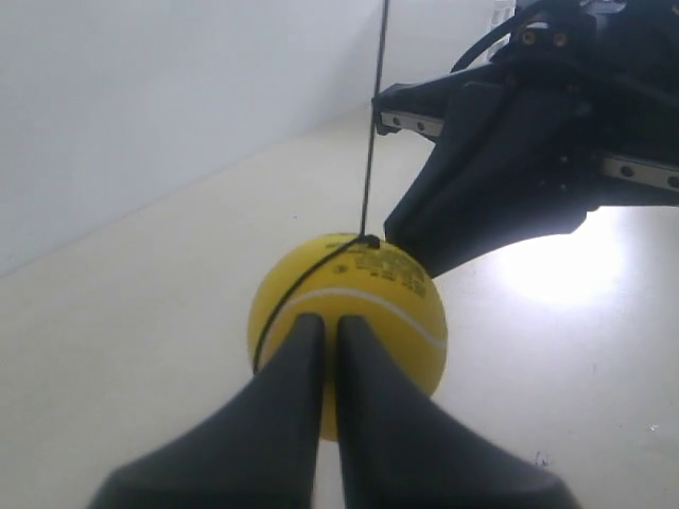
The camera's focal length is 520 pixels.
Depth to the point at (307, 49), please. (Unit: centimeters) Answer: It's roughly 85.7 cm from the lens.
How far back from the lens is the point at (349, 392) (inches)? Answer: Maybe 3.4 in.
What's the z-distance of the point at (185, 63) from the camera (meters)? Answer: Maybe 0.621 m.
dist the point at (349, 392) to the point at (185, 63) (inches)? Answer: My estimate is 24.0 in.
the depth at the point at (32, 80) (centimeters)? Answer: 46.1 cm, roughly.
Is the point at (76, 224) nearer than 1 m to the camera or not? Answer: yes
